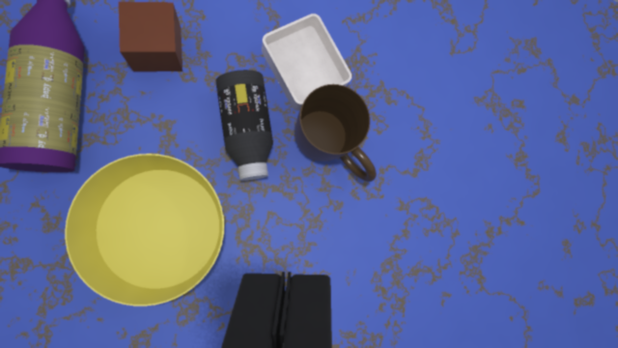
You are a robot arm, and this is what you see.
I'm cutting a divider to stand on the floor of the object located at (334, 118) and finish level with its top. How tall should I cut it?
7 cm.
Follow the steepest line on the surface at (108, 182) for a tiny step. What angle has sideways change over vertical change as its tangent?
8°.
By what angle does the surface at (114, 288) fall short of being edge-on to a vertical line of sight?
6°.
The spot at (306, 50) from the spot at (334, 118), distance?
9 cm.
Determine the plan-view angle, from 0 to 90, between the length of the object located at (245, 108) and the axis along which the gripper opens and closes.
80°.
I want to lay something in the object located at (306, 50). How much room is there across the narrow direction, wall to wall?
7 cm.
